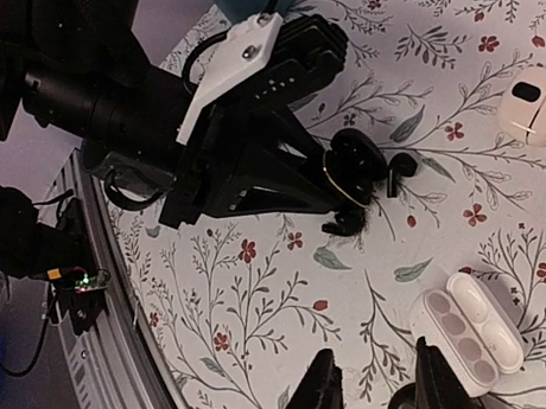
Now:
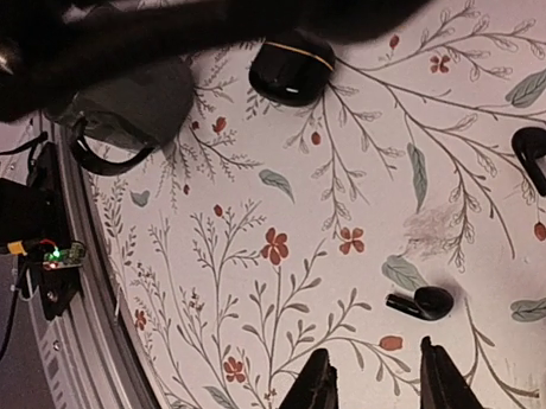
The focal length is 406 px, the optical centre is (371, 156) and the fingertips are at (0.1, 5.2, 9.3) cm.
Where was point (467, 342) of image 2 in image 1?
[368, 299]
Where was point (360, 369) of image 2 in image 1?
[301, 326]
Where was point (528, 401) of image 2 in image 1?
[411, 337]
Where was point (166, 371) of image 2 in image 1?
[173, 354]
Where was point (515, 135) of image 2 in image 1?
[391, 161]
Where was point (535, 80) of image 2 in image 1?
[410, 122]
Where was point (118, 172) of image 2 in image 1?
[136, 208]
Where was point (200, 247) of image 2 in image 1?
[197, 259]
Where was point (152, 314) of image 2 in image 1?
[163, 313]
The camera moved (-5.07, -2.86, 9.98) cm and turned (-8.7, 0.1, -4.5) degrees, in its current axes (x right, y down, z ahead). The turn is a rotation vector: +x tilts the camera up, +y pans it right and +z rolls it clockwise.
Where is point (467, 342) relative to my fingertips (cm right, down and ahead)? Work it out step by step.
In image 1: (368, 299)
Lens distortion: too large to triangulate
Estimated depth ≈ 16.1 cm
Right of the camera ≈ 4.2 cm
Down from the camera ≈ 8.1 cm
Offset = (right, down, depth) - fingertips = (4.2, 8.1, 16.1) - (0.1, 5.2, 9.3) = (4.1, 2.9, 6.8) cm
Would the fingertips close on that exact spot? no
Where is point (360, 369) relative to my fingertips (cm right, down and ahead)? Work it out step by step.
In image 1: (301, 326)
Lens distortion: large, but it mostly cancels out here
Without the rotation = (301, 326) rotated by (8.7, -0.1, 4.5) degrees = (294, 252)
Shift in y = 252 - 369 = -117 px
Pixels from centre = 252 - 156 = 96 px
Depth = (focal length × move down - pixels from centre × move ahead) / shift = (406 × (-2.86) - 96 × 9.98) / (-117) = (-1161.16 - 958.08) / (-117) = -2119.24 / (-117) = 18.1 cm
Right of the camera ≈ -0.6 cm
Down from the camera ≈ 10.5 cm
Offset = (right, down, depth) - fingertips = (-0.6, 10.5, 18.1) - (0.1, 5.2, 9.3) = (-0.7, 5.3, 8.8) cm
Would the fingertips close on that exact spot? no
